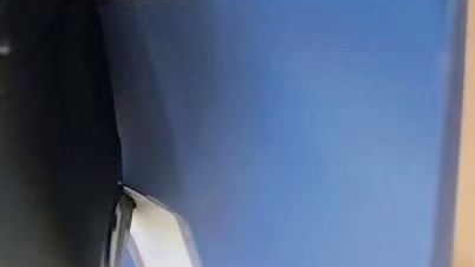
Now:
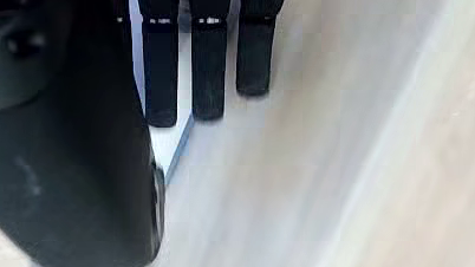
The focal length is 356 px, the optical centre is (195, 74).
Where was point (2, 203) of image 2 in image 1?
on the gripper
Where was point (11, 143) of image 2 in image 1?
on the gripper
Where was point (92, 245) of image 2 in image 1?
on the gripper
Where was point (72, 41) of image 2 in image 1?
on the gripper
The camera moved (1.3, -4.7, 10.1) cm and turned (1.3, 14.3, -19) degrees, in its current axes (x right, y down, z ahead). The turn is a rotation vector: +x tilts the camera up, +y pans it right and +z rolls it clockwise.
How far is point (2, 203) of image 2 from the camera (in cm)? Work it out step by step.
Same point in image 1: it moves with the camera, so can't triangulate
Depth ≈ 5.9 cm
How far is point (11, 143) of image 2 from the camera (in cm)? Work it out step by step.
Same point in image 1: it moves with the camera, so can't triangulate
Depth ≈ 5.2 cm
